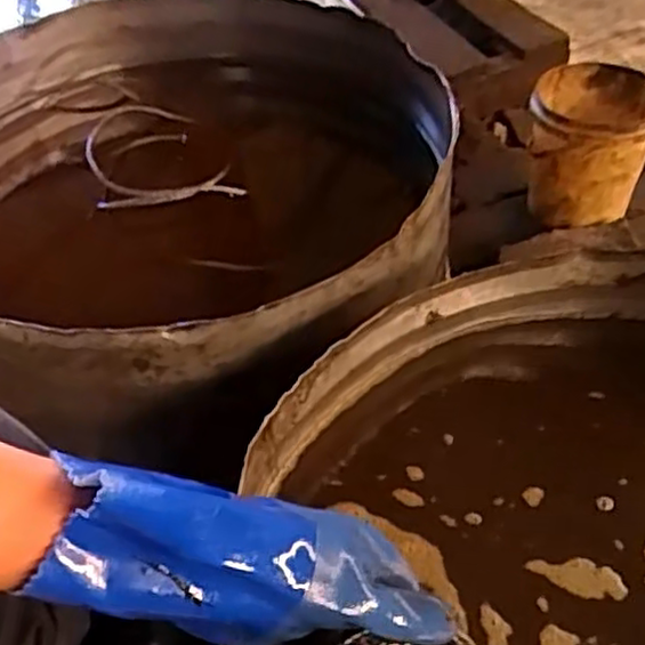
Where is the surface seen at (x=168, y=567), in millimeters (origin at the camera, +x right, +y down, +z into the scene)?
(-68, 109, 345)

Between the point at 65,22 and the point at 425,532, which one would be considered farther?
the point at 65,22

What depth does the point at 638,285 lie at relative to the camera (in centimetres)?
59.9

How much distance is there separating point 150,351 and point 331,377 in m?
0.135

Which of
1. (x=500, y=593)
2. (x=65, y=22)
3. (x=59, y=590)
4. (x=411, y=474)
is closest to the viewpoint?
(x=59, y=590)

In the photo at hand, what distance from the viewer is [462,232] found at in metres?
1.112

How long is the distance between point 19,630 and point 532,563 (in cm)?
30.2

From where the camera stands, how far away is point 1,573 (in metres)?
0.338

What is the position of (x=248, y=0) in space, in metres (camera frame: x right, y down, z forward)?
(-0.080, -0.348, 0.929)

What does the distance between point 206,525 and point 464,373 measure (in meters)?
0.368

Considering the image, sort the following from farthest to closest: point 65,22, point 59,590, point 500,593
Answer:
1. point 65,22
2. point 500,593
3. point 59,590

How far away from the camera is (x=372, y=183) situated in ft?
3.402

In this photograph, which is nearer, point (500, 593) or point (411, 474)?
point (500, 593)

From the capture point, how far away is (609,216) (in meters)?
0.990

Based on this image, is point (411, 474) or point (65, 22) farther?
point (65, 22)

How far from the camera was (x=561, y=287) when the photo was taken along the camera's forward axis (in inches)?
23.97

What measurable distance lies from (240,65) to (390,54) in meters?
0.222

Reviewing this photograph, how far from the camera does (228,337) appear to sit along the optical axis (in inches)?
22.89

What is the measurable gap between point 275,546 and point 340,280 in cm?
27.4

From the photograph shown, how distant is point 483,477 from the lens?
0.529 meters

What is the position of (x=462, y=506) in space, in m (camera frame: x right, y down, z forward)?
(0.094, 0.123, 0.518)

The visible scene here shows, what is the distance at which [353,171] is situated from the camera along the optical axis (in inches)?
41.14

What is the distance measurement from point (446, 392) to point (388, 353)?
3.40 inches
